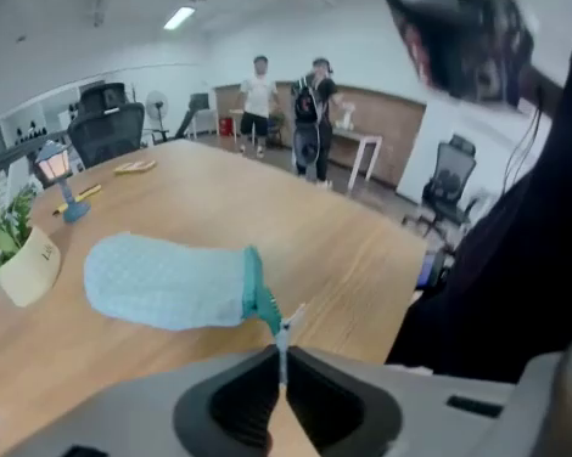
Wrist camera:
Q: Is the point at <325, 277> more remote from the camera than the point at <168, 152>? Return JSON.
A: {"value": false}
Q: Does the camera see the table @ <383, 264> from a shorter distance than the point at <172, 338>? Return JSON.
A: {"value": false}
Q: Quick one: depth of the point at <323, 162>? In meters, please. Round it. Return JSON.
A: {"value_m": 2.29}
Q: I want to know how far the point at <313, 310> is from the camera. In meters, please. Round it. Return JSON.
A: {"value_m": 0.19}
Q: What's the depth of the point at <386, 257> in this frame? In meters, please. Round it. Return JSON.
A: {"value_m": 0.28}
Q: Checking: how far is the point at <278, 291> from my camera right now? In meters, please. Round it. Return JSON.
A: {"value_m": 0.21}
